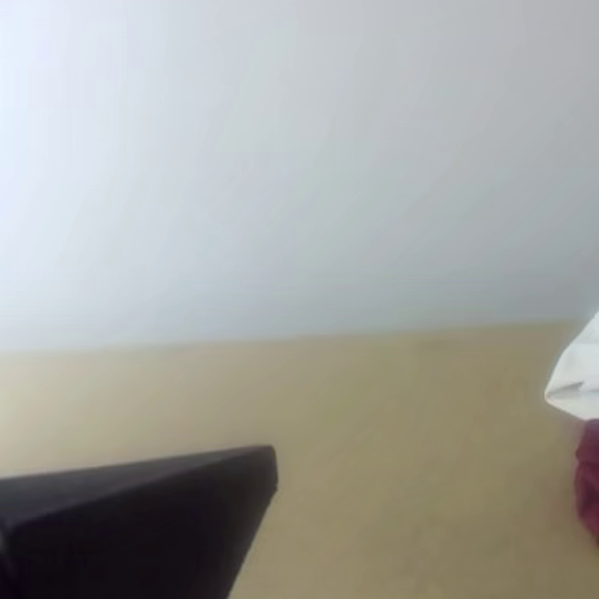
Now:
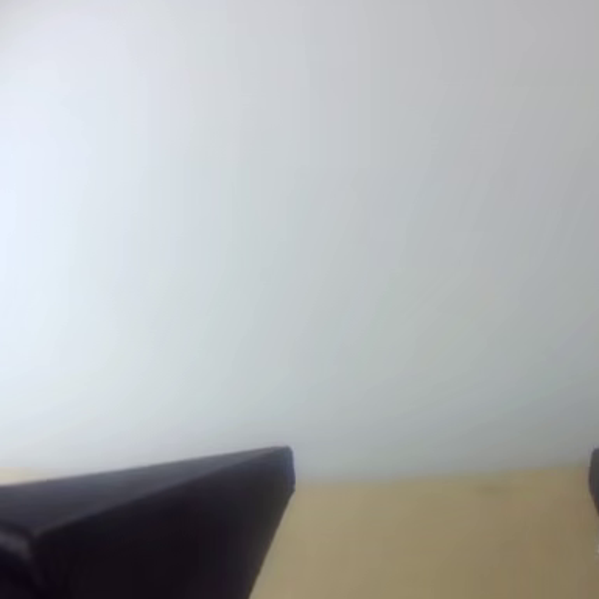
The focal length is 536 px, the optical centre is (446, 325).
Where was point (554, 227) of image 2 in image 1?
[511, 91]
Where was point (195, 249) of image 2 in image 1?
[148, 115]
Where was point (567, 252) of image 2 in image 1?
[523, 116]
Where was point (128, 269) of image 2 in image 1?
[81, 141]
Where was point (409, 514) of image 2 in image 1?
[351, 367]
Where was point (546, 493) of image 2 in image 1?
[493, 350]
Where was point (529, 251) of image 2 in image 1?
[485, 113]
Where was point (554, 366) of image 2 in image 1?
[506, 230]
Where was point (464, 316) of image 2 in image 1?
[416, 176]
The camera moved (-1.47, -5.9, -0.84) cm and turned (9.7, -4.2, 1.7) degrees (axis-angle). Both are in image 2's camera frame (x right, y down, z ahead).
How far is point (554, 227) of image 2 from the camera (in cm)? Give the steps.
Match in image 1: (511, 91)
Lens distortion: too large to triangulate
Depth ~ 61.5 cm
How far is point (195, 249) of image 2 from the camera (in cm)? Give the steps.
Match in image 1: (148, 115)
Lens distortion: too large to triangulate
Depth ~ 66.6 cm
